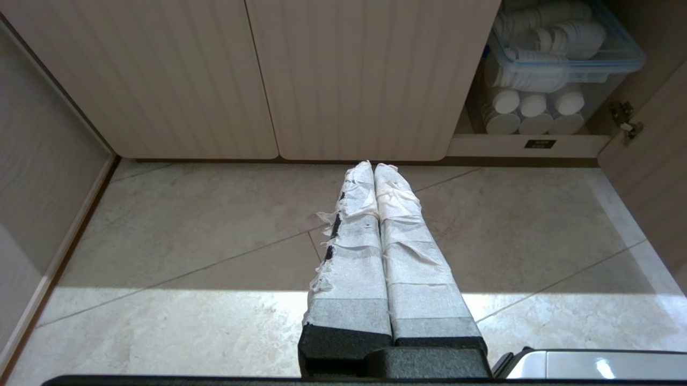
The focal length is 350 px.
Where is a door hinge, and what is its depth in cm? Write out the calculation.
Location: (621, 109)
Edge pixels: (619, 102), (635, 137)
Apparent size = sqrt((635 - 619)^2 + (137 - 102)^2) = 38 px
Actual size: about 9.2 cm
Distance = focal length * actual size / apparent size = 350 * 9.2 / 38 = 84.7 cm
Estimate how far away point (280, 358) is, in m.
0.680
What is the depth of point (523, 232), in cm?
84.1
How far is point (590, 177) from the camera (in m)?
0.940
